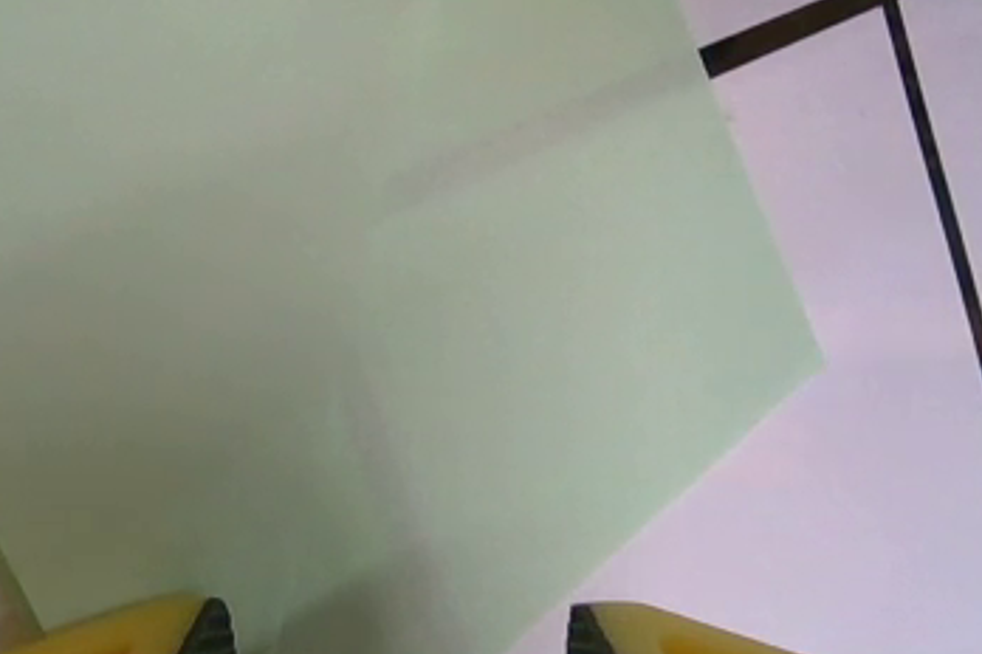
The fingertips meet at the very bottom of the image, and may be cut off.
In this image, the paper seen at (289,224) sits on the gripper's left.
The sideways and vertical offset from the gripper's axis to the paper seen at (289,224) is 10 mm left and 28 mm up.
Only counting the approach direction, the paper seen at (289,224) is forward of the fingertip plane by 24 mm.
